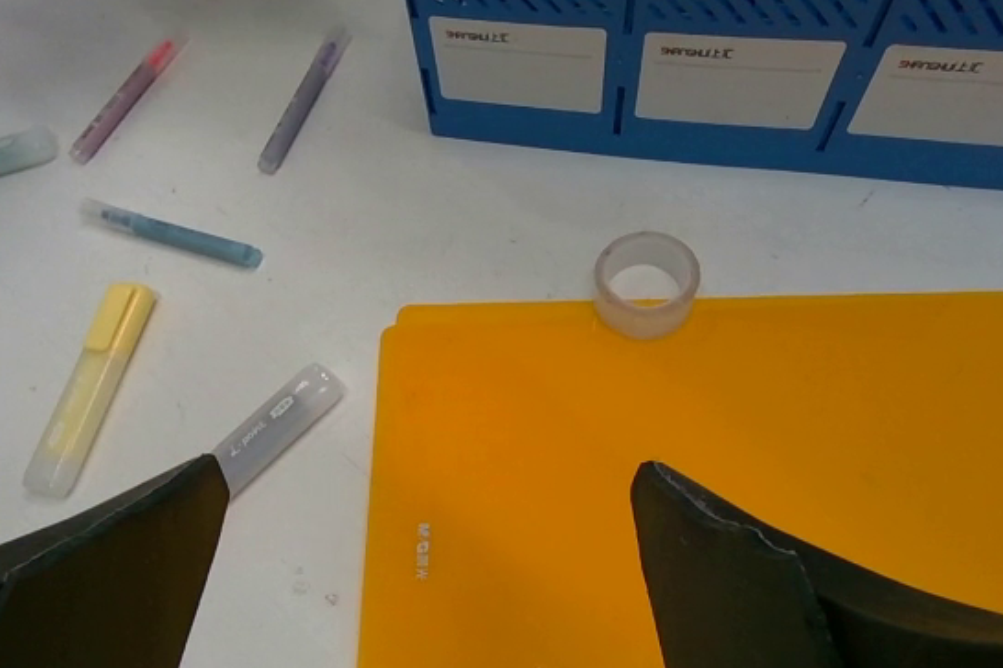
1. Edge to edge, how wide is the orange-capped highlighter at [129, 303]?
Roughly 2.2 cm.
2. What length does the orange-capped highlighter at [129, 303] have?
Somewhere around 11.6 cm.
